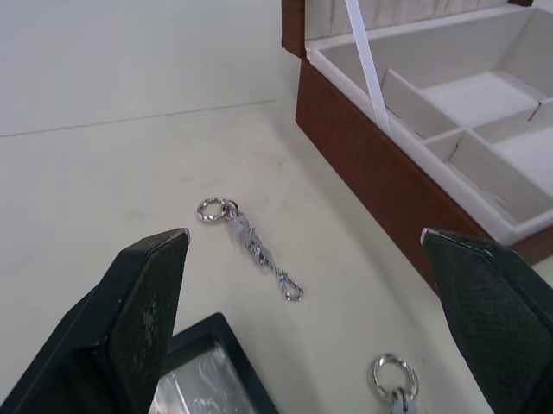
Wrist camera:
What's the depth of the surface at (498, 159) in this frame in meters? A rough figure will do. Number only. 0.20
What's the depth of the surface at (212, 212) in this frame in meters? A rough figure will do. Number only. 0.20
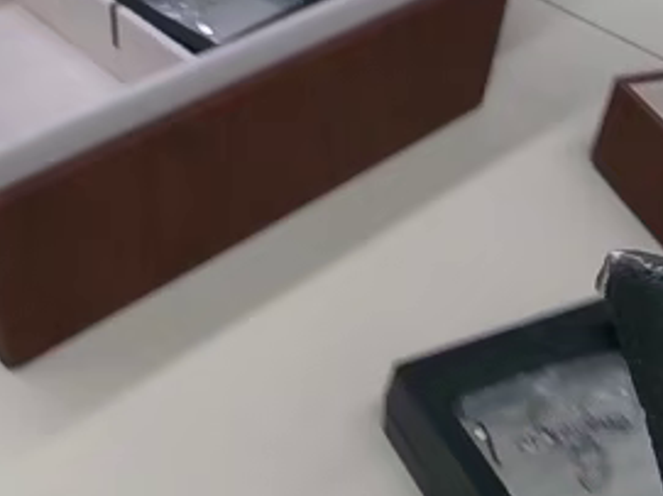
What's the depth of the surface at (593, 37) in this frame in meters? A rough figure will do. Number only. 0.34
What's the depth of the surface at (412, 133) in this frame in meters? A rough figure will do. Number only. 0.28
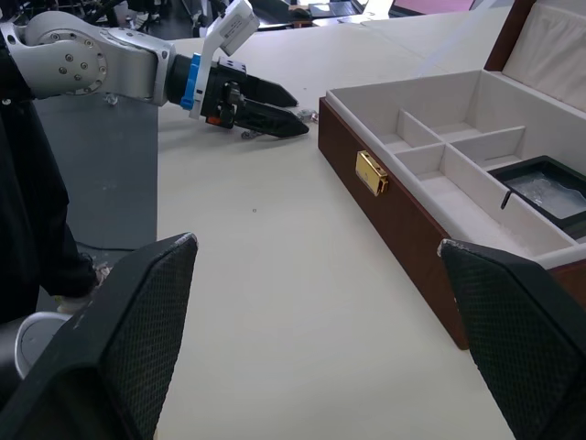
What's the depth of the surface at (194, 191) in this frame in meters? A rough figure will do. Number only. 0.30
What's the depth of the surface at (66, 16) in this frame in meters? A rough figure will do. Number only. 0.30
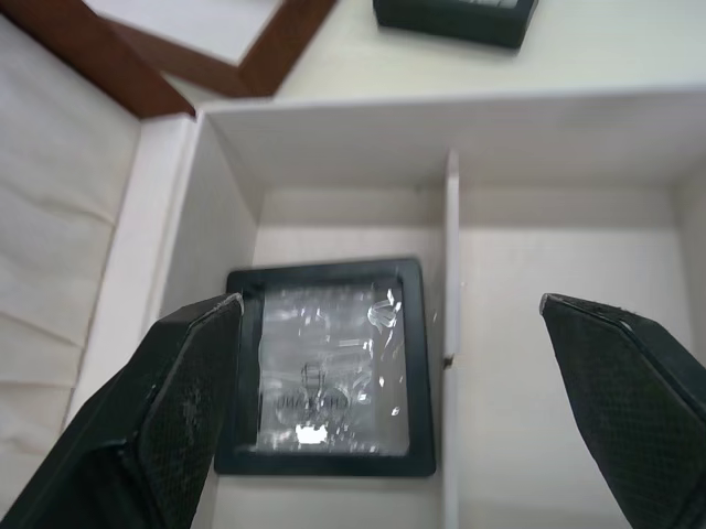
What's the depth of the surface at (285, 306) in this frame in meters? A rough figure will do. Number only. 0.15
What's the depth of the surface at (147, 293) in this frame in meters? A rough figure will do. Number only. 0.12
